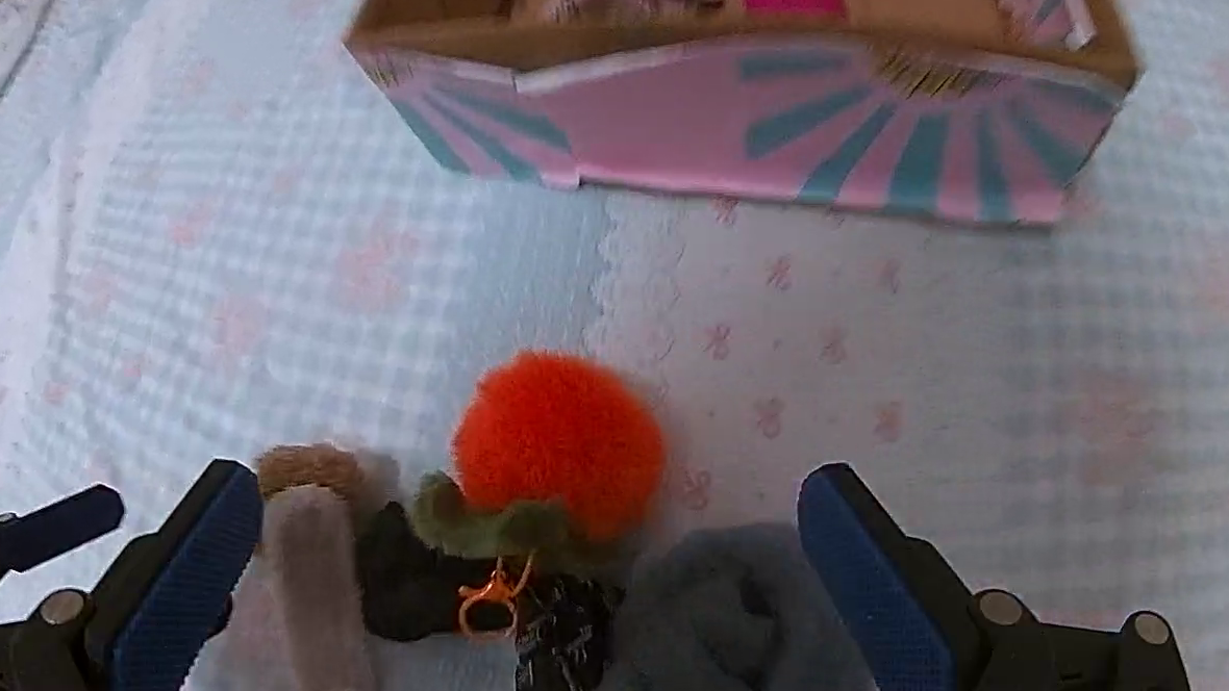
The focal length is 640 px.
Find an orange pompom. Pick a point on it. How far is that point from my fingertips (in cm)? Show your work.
Where the fingertips would meet: pixel (530, 461), depth ~ 12.9 cm
Orange pompom: pixel (550, 425), depth ~ 18.9 cm
Forward = object depth - fingertip depth = 18.9 - 12.9 = 6.0 cm
Right of the fingertips ~ 0.6 cm
Down from the fingertips ~ 0.5 cm
Distance = sqrt(forward**2 + right**2 + down**2) = sqrt(6.0**2 + 0.6**2 + 0.5**2) = 6.1 cm
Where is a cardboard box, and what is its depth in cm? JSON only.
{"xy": [978, 68], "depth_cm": 14.5}
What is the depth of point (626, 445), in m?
0.193
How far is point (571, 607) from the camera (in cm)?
17.3
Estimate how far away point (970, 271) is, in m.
0.200
